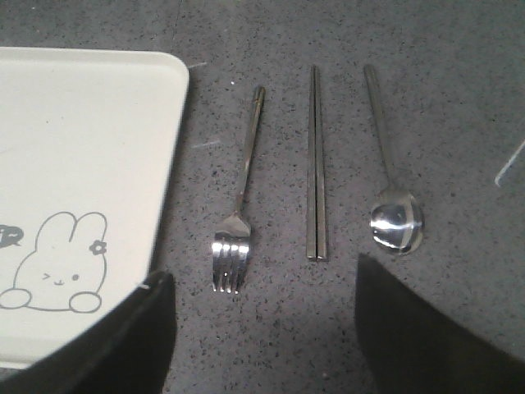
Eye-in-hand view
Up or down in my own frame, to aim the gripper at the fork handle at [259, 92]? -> up
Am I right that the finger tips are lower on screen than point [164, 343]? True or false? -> false
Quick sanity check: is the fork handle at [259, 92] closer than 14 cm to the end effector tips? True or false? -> false
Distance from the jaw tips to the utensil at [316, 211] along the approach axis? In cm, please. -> around 17.0 cm
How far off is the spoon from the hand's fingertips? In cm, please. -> around 19.7 cm
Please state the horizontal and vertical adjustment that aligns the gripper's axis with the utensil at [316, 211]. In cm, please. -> right by 3.7 cm; down by 4.8 cm
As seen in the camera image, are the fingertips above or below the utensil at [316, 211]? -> below
